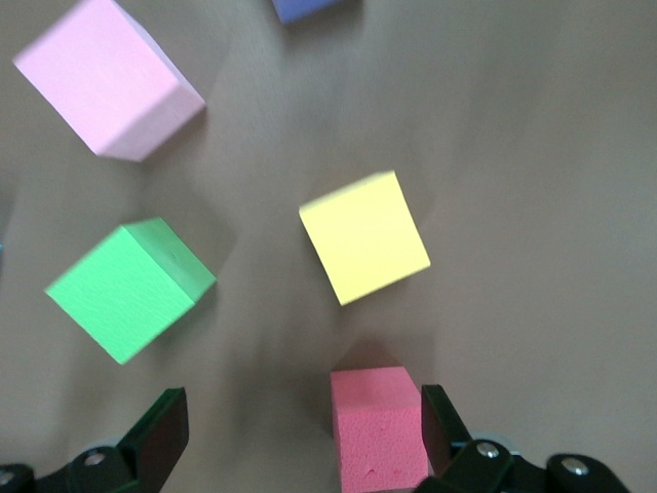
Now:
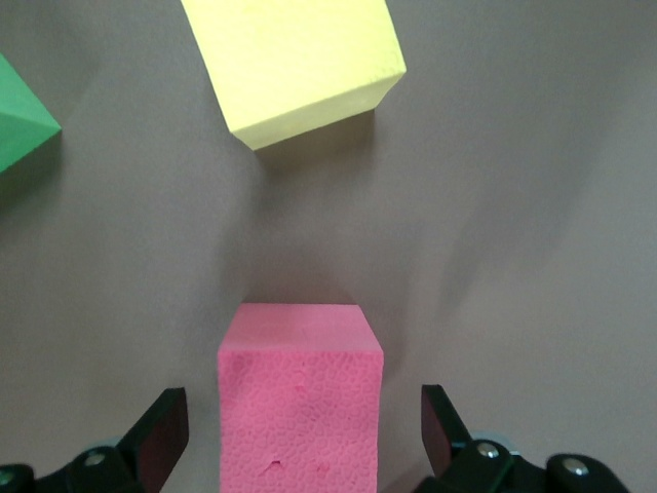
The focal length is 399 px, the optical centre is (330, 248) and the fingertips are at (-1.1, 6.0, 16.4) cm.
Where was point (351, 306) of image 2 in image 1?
[399, 368]
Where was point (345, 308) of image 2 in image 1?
[396, 370]
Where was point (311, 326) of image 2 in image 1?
[380, 388]
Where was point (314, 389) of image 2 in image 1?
[390, 429]
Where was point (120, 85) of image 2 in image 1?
[251, 252]
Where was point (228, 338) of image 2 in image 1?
[338, 404]
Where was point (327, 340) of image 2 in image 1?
[393, 399]
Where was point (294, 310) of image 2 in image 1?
[366, 375]
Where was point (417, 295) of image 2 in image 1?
[438, 355]
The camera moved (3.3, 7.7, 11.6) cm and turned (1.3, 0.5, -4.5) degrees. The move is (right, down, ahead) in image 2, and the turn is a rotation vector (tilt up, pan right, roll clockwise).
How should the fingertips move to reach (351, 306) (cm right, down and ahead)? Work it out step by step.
In image 1: (399, 368)
Lens distortion: small
Corrected for the turn = (399, 368) rotated by (-1.3, -0.5, 4.5) degrees = (386, 383)
Parallax in y = 383 - 306 = 77 px
Pixels from centre = 383 - 248 = 135 px
Depth = (focal length * move down - pixels from centre * move ahead) / parallax = (399 * 7.7 - 135 * 11.6) / 77 = (3072.3 - 1566) / 77 = 1506.3 / 77 = 19.6 cm
Right of the camera = (x - centre x) * depth / focal length = (351 - 330) * 19.6 / 399 = 1.0 cm
Down from the camera = (y - centre y) * depth / focal length = (306 - 248) * 19.6 / 399 = 2.8 cm
From the fingertips = (right, down, depth) - fingertips = (1.0, 2.8, 19.6) - (-1.1, 6.0, 16.4) = (2.1, -3.2, 3.2) cm
If I closed now, would that point be between the fingertips? no
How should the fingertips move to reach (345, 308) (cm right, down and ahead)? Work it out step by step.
In image 1: (396, 370)
Lens distortion: small
Corrected for the turn = (396, 370) rotated by (-1.3, -0.5, 4.5) degrees = (383, 385)
Parallax in y = 385 - 308 = 77 px
Pixels from centre = 385 - 248 = 137 px
Depth = (focal length * move down - pixels from centre * move ahead) / parallax = (399 * 7.7 - 137 * 11.6) / 77 = (3072.3 - 1589.2) / 77 = 1483.1 / 77 = 19.3 cm
Right of the camera = (x - centre x) * depth / focal length = (345 - 330) * 19.3 / 399 = 0.7 cm
Down from the camera = (y - centre y) * depth / focal length = (308 - 248) * 19.3 / 399 = 2.9 cm
From the fingertips = (right, down, depth) - fingertips = (0.7, 2.9, 19.3) - (-1.1, 6.0, 16.4) = (1.8, -3.1, 2.9) cm
If I closed now, would that point be between the fingertips? no
